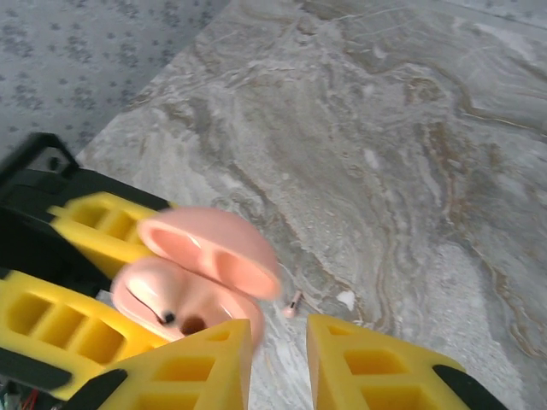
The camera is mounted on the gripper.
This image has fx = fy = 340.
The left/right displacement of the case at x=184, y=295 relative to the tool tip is 0.029 meters left.
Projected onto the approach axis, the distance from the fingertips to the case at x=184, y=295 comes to 0.011 meters.
